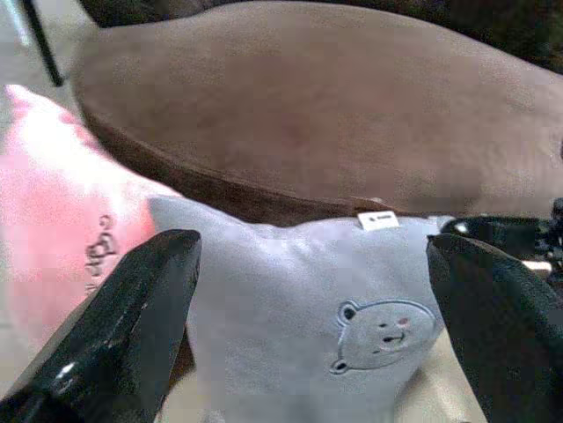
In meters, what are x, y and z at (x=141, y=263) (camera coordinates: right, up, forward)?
(-0.029, -0.011, 0.073)

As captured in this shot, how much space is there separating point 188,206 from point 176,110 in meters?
0.137

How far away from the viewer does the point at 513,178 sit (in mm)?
361

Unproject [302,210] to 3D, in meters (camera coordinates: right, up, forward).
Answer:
(0.016, 0.002, 0.346)

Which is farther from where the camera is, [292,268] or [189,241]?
[292,268]

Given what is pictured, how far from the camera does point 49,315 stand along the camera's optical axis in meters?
0.366

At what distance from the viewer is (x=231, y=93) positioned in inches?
14.27

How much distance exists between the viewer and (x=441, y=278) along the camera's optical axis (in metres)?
0.096

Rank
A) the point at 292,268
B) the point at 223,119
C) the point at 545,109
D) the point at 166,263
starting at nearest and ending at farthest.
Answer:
1. the point at 166,263
2. the point at 292,268
3. the point at 223,119
4. the point at 545,109

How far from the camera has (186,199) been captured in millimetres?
274

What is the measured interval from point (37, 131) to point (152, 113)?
0.118 m

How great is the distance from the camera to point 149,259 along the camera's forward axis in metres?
0.075

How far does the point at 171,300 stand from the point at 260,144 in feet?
0.899

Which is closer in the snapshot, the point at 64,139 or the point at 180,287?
the point at 180,287

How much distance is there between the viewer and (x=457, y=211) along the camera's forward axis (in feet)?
1.139

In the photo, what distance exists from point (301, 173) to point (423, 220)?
0.116 meters

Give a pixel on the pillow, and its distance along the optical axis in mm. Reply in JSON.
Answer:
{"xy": [352, 309], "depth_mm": 255}

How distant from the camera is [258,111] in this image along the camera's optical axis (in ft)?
1.154
